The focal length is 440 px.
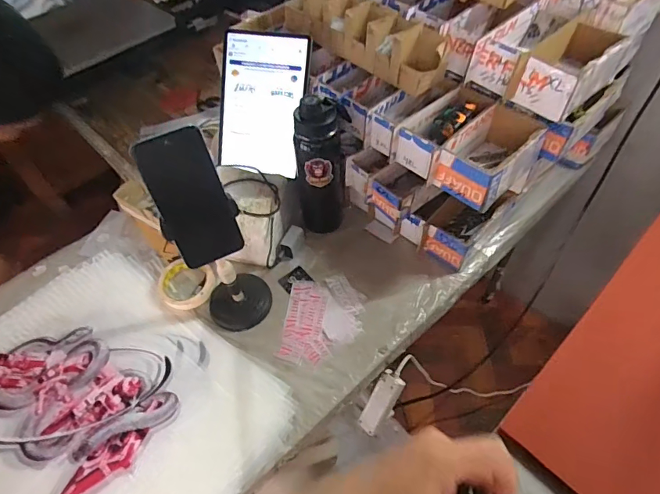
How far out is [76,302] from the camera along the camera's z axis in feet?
2.620

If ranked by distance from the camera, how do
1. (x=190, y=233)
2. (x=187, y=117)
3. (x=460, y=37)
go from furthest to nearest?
(x=187, y=117) → (x=460, y=37) → (x=190, y=233)

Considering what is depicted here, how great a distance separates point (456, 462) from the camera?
30.1 cm

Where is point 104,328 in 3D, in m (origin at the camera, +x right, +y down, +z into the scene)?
(-0.393, 0.142, 0.761)

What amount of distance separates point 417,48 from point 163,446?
744 millimetres

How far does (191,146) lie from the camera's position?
479 mm

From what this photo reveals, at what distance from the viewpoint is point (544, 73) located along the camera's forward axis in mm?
630

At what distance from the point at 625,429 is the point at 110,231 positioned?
3.071 feet

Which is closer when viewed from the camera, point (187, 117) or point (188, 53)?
point (187, 117)

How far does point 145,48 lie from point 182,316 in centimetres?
98.5

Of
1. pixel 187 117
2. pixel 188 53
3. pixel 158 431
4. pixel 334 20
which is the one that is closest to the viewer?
pixel 158 431

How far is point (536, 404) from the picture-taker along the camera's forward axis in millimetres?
524

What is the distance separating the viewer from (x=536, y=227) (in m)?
1.280

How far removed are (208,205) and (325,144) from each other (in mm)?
263

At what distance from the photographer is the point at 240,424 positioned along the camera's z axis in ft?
2.124

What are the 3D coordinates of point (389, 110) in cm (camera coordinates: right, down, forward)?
(9.9, -22.9, 73.4)

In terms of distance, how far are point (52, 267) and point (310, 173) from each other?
547mm

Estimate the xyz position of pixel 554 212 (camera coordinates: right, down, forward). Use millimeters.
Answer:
(612, -93, 1195)

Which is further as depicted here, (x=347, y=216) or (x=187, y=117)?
(x=187, y=117)

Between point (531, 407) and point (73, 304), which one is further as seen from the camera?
point (73, 304)

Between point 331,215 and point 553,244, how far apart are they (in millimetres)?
685

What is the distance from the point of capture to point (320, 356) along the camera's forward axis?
27.66 inches

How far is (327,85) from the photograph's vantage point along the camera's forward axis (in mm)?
754
